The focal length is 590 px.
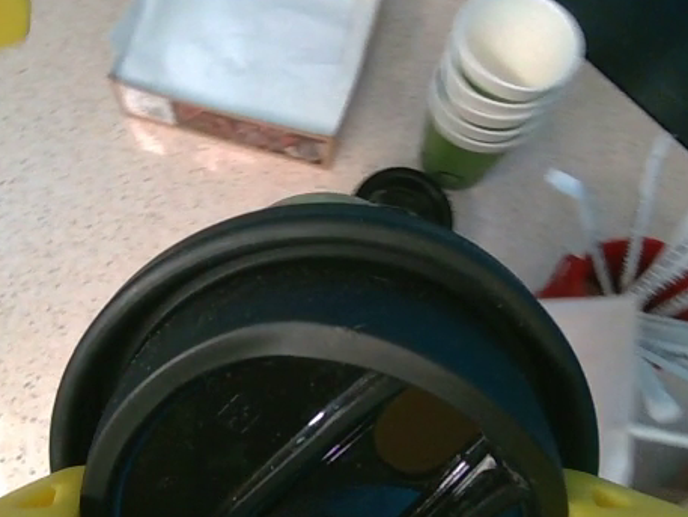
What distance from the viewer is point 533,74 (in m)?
0.46

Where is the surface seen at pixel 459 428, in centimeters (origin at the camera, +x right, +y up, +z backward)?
(1.5, -2.2, -7.6)

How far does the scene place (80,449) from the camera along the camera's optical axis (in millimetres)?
88

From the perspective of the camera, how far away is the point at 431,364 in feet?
0.22

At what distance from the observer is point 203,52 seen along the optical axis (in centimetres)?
57.3

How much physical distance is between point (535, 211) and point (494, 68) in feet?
0.52

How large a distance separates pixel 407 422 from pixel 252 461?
0.02 meters

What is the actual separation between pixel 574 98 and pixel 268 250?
626 mm

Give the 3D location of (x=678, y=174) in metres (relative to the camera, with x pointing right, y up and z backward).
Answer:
(0.337, 0.085, -0.612)

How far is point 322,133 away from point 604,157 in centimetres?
28.8

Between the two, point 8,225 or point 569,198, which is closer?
point 8,225

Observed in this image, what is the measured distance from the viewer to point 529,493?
75 mm

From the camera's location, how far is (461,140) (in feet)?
1.56

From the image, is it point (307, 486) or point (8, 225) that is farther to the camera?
point (8, 225)

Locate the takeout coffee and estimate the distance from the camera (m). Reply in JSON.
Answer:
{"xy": [315, 385], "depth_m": 0.076}

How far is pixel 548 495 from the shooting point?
0.07 m

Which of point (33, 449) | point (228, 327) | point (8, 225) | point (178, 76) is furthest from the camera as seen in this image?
point (178, 76)

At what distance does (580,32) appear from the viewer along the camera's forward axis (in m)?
0.64
